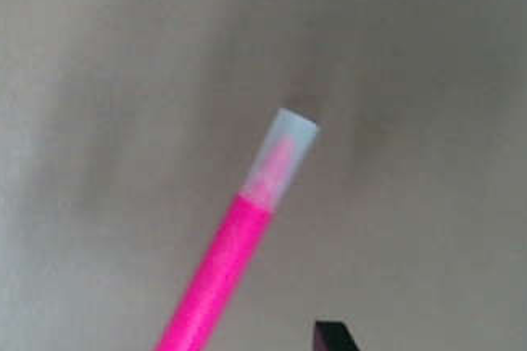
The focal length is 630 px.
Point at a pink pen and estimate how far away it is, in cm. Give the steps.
Position in the image: (223, 277)
Edges: (197, 268), (234, 287)
Size in the image = √((234 − 197)² + (287 − 268)²) = 42 px
Real size ≈ 1.6 cm
Depth = focal length × real size ÷ size in the image = 630 × 1.6 ÷ 42 = 24.0 cm
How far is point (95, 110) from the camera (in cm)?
23.4
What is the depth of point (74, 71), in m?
0.234
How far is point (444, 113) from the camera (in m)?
0.237
